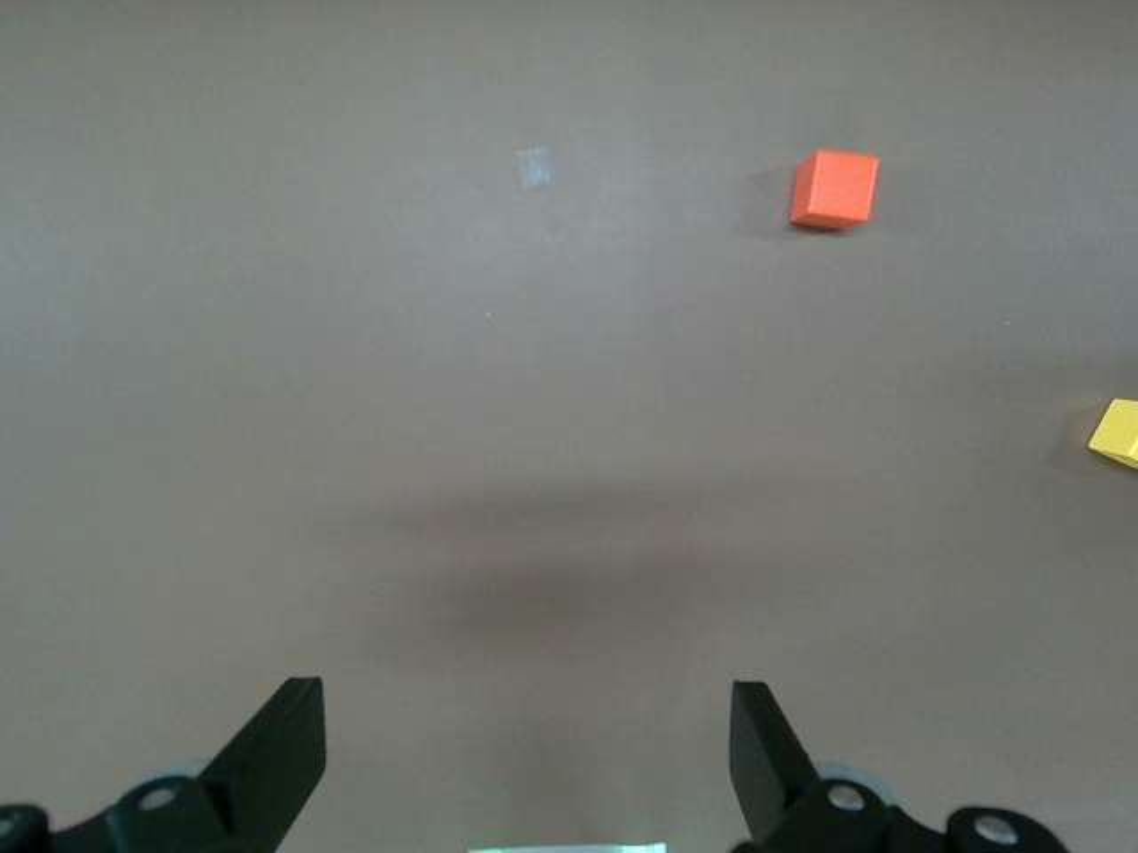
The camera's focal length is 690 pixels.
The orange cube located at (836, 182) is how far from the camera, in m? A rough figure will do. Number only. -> 0.54
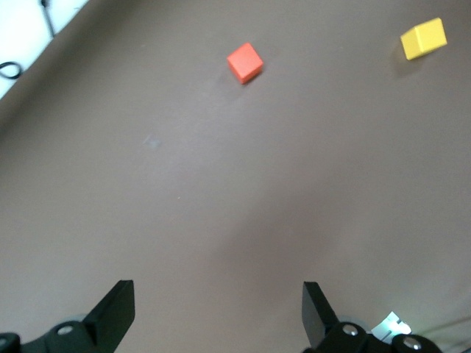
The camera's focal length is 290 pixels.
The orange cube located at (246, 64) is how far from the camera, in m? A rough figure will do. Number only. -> 0.53
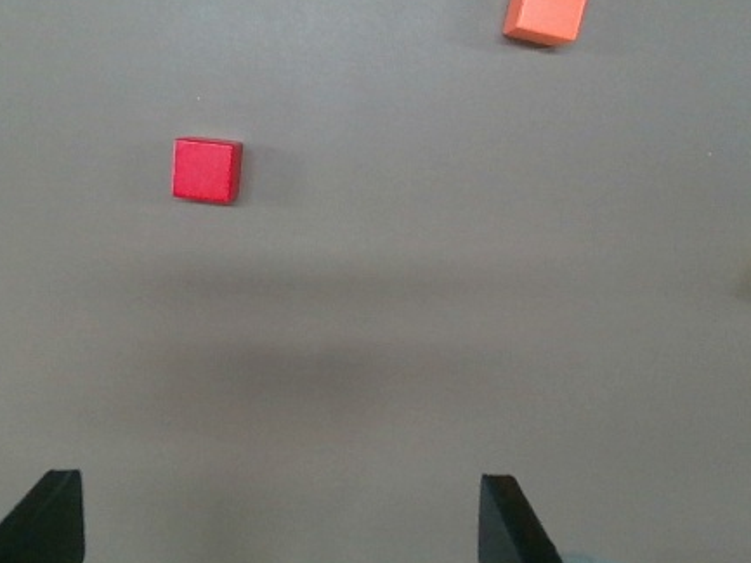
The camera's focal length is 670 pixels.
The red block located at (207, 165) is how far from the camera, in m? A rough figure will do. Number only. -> 0.55
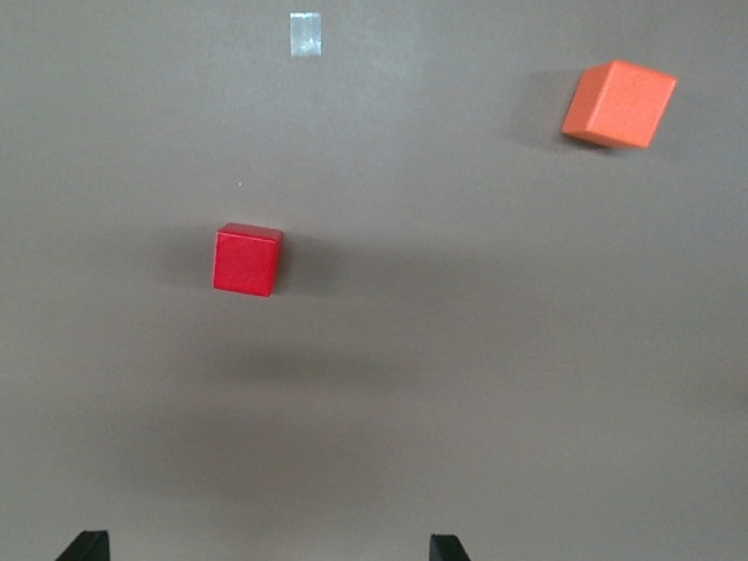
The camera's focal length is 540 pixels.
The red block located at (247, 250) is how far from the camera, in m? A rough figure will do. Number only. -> 0.44
